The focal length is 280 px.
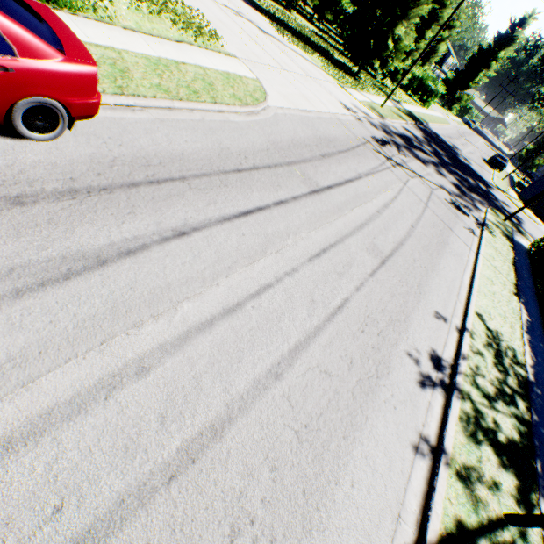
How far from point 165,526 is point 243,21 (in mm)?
20759

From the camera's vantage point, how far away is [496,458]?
5074 millimetres

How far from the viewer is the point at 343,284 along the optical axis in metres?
6.03

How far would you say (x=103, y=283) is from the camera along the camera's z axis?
354cm

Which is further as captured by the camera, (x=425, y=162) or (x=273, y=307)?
(x=425, y=162)

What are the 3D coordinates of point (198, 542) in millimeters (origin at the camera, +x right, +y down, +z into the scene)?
(-681, 2514, 2584)

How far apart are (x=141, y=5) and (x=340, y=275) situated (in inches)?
448

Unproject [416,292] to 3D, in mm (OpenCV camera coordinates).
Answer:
(3826, 548, 7441)

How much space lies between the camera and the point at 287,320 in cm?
467

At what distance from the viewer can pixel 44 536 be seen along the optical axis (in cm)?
217

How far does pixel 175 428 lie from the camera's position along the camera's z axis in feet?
9.88

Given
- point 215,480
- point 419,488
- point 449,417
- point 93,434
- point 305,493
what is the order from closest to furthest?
point 93,434 → point 215,480 → point 305,493 → point 419,488 → point 449,417

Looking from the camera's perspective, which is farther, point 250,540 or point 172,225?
point 172,225

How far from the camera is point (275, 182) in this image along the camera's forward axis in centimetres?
715

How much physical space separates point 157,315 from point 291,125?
29.0 ft

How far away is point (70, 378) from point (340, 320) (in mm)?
4175

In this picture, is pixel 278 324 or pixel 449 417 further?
pixel 449 417

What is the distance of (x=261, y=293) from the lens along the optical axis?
4731mm

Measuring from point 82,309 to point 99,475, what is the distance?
1703mm

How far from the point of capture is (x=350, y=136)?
1282 cm

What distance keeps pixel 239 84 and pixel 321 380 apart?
9695mm

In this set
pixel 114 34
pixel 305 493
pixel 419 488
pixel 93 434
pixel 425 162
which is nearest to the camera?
pixel 93 434

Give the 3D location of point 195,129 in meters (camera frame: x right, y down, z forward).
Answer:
(-1.83, -3.40, 6.74)
